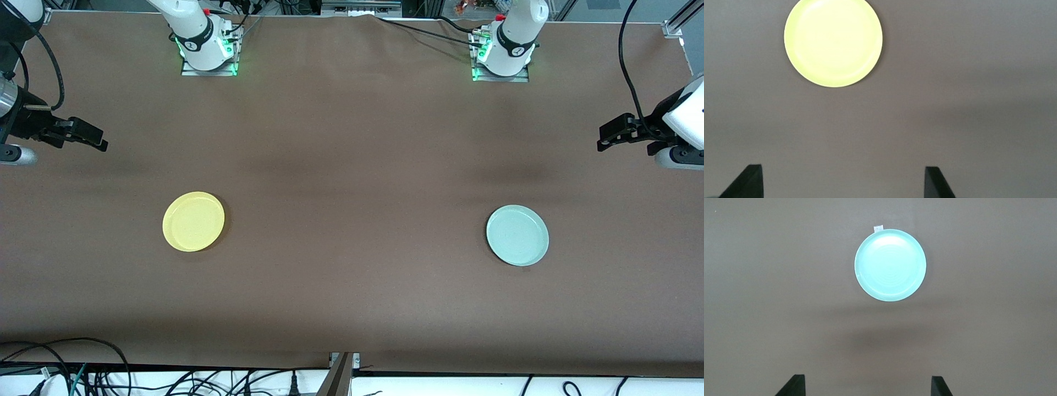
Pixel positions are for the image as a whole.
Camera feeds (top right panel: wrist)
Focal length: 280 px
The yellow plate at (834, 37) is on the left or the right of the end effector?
Left

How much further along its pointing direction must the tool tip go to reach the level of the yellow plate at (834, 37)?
Approx. 0.376 metres

